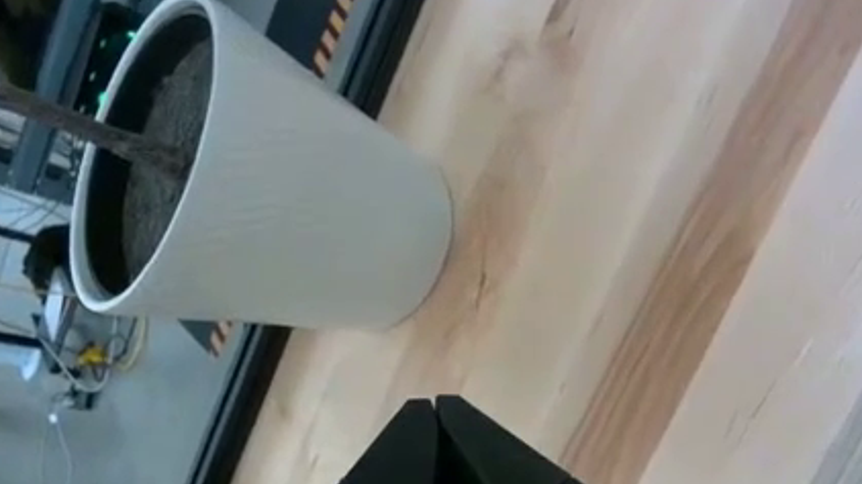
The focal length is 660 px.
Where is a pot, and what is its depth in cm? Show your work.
Pixel: (309, 229)
Edges: (255, 321), (272, 46)
Span in the image = √((272 - 255)² + (321 - 46)²) = 276 px
Physical span ≈ 10.8 cm
Distance = focal length × physical span / span in the image = 660 × 10.8 / 276 = 25.8 cm
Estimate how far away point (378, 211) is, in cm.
27.5
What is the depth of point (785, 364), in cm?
19.9
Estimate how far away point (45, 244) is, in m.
2.790
